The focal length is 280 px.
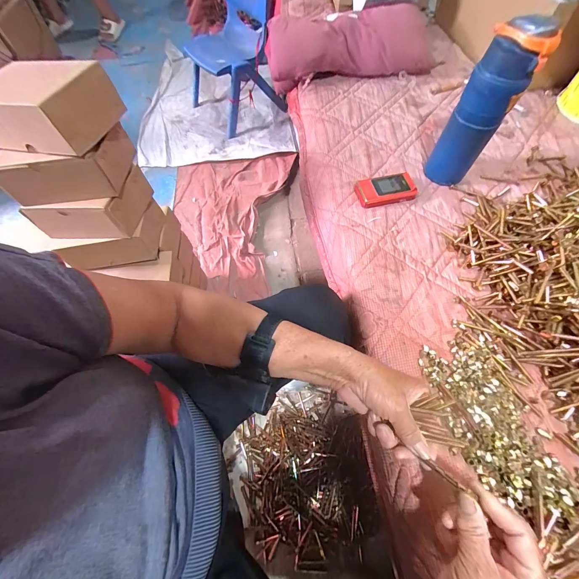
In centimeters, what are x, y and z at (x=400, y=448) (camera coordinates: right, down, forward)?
(11.7, 16.8, 29.6)

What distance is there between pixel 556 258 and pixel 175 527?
56.5 centimetres

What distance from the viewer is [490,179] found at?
0.536 metres

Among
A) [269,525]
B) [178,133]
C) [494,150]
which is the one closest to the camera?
[494,150]

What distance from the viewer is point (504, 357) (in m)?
0.383

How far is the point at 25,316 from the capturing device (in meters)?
0.203

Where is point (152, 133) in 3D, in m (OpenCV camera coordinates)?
(-0.594, -0.674, 1.212)

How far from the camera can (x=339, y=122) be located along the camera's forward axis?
60.0 centimetres

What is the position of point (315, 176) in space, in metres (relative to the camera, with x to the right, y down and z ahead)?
(0.052, -0.228, 0.567)

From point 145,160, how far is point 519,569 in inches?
57.70

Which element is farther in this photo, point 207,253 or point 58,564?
point 207,253

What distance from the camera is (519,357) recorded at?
14.88 inches

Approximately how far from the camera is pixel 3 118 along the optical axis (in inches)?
15.27

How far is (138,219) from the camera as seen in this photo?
0.537 m

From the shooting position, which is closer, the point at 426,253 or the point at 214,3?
the point at 426,253

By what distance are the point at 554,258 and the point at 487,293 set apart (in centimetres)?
8.8

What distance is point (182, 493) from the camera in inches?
12.04

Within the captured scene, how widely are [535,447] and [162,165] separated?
4.495 feet

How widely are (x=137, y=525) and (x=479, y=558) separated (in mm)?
298

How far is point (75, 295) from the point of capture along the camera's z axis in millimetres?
237

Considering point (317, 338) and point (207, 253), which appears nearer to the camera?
point (317, 338)

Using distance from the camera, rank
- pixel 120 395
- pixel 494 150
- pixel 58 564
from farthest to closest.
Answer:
pixel 494 150 → pixel 120 395 → pixel 58 564

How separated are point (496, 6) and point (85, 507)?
1.174 m
